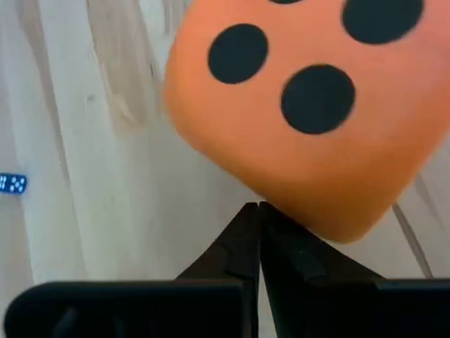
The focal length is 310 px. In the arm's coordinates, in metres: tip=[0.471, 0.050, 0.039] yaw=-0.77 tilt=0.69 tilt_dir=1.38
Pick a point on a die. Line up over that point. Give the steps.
Die: at (9, 182)
Where the gripper would land: (293, 221)
Error right in the picture ≈ -0.194 m
Error up in the picture ≈ 0.026 m
Picture right, in the arm's axes = (cos(yaw), sin(yaw)) = (cos(-0.77), sin(-0.77)) = (0.718, -0.696)
Picture up, in the arm's axes = (-sin(yaw), cos(yaw)) = (0.696, 0.718)
Move = error right · picture right + error up · picture up = -0.194 · (0.718, -0.696) + 0.026 · (0.696, 0.718) = (-0.121, 0.154) m
New position = tip + move = (0.471, 0.050) + (-0.121, 0.154) = (0.350, 0.204) m
Length of the move = √((-0.121)² + 0.154²) = 0.196 m
Already lined up (within 0.02 m)? 0.196 ≥ 0.02, so no
